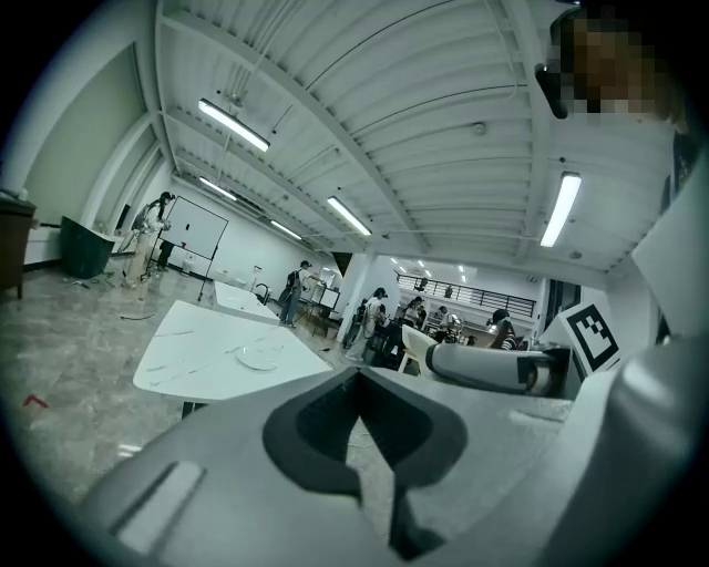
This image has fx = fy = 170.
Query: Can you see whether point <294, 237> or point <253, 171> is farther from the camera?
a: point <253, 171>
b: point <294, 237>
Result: b: point <294, 237>
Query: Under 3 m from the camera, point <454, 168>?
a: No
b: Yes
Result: b: Yes
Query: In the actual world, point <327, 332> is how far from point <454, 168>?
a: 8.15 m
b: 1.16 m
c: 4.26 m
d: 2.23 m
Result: c: 4.26 m
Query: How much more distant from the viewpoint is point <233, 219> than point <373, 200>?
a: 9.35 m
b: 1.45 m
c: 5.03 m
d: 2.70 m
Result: b: 1.45 m
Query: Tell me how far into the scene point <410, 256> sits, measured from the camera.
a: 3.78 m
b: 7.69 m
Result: a: 3.78 m
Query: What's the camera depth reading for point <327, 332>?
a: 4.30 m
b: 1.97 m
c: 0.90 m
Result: a: 4.30 m
